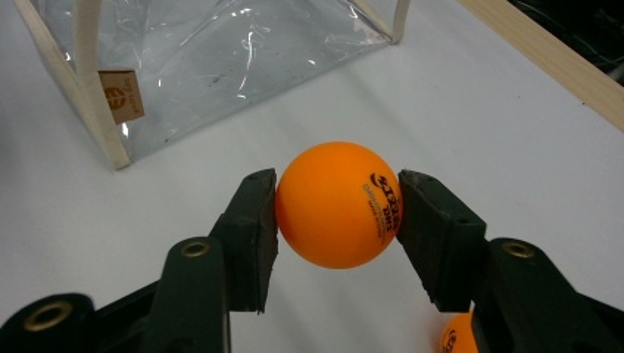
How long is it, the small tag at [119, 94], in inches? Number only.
1.1
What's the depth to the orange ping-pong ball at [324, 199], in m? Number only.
0.073
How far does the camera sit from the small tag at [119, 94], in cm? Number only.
17.7
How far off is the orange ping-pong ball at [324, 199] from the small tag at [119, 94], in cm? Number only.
15.9
